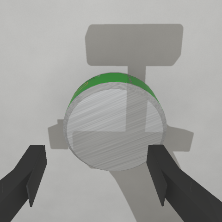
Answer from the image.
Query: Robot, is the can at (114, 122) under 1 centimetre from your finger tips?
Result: No.
